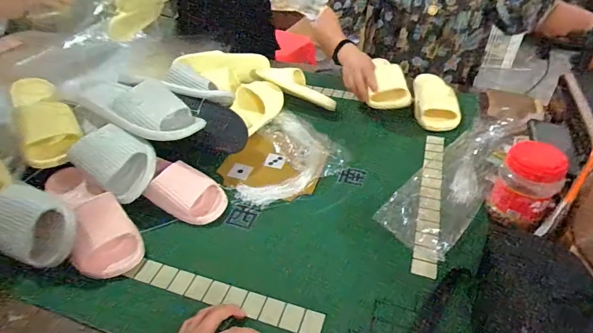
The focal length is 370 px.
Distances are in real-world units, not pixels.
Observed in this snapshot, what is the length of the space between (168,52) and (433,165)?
3.021ft

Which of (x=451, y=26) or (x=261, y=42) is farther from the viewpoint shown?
(x=261, y=42)

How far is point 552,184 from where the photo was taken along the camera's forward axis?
0.60m

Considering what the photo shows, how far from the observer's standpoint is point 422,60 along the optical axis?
3.524 ft

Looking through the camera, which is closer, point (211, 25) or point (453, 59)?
point (453, 59)

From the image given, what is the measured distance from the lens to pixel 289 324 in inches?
20.72

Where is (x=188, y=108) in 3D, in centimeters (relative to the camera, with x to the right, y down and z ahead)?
(-21.3, -11.5, 73.5)

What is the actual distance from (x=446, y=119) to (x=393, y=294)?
0.50 m

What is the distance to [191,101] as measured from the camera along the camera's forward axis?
0.73 m

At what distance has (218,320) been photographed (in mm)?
498

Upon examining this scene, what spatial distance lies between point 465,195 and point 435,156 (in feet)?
0.40

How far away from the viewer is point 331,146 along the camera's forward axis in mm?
782

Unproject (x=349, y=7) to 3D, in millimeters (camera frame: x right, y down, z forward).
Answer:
(153, -457, 1065)

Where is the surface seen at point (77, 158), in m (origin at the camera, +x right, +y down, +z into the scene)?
(-0.397, -0.015, 0.672)

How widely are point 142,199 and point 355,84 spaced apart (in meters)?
0.57

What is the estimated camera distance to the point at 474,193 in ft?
2.33

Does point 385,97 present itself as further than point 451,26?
No

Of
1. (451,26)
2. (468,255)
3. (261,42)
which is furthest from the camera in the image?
(261,42)

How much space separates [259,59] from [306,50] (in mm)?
763

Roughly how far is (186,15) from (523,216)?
3.416ft

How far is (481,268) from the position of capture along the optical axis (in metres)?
0.58

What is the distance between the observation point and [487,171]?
2.399 feet

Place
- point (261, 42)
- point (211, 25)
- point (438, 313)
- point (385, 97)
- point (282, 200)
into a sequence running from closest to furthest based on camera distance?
point (438, 313) → point (282, 200) → point (385, 97) → point (211, 25) → point (261, 42)
